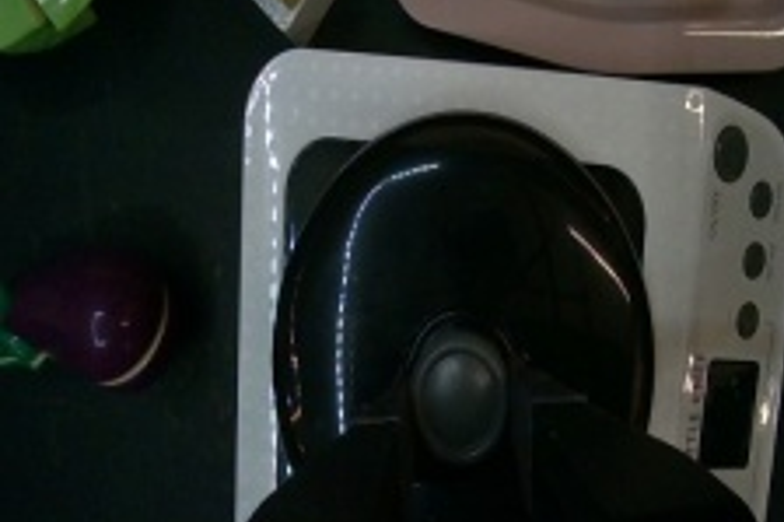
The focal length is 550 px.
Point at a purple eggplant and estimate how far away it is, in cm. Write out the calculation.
Location: (89, 313)
Edge pixels: (31, 278), (159, 342)
Size in the image = √((159 - 31)² + (342 - 278)²) = 143 px
Actual size ≈ 4.5 cm
Depth = focal length · actual size / size in the image = 550 · 4.5 / 143 = 17.3 cm
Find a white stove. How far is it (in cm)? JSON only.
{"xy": [316, 120], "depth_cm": 17.0}
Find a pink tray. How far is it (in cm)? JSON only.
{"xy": [596, 15], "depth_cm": 19.0}
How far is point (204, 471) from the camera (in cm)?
21.5
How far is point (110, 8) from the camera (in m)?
0.200
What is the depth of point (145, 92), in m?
0.202
